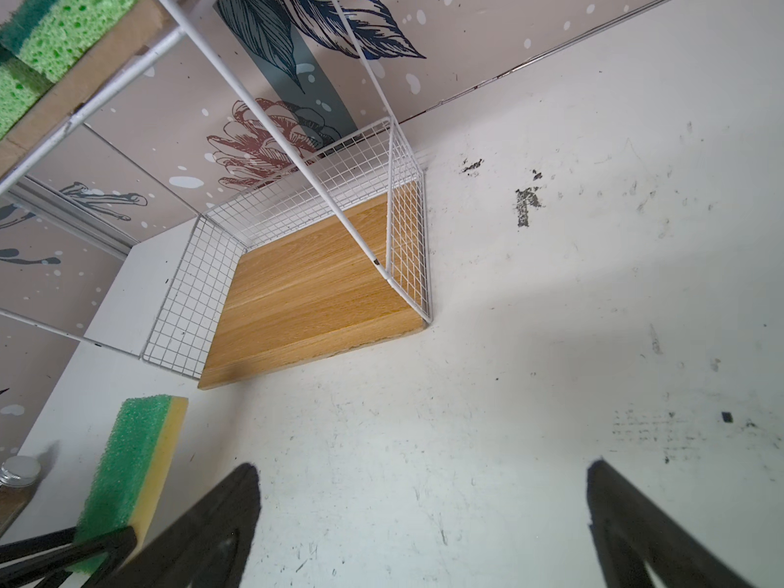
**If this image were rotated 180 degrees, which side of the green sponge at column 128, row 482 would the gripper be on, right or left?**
Left.

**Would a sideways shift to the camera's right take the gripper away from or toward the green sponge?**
Away from.

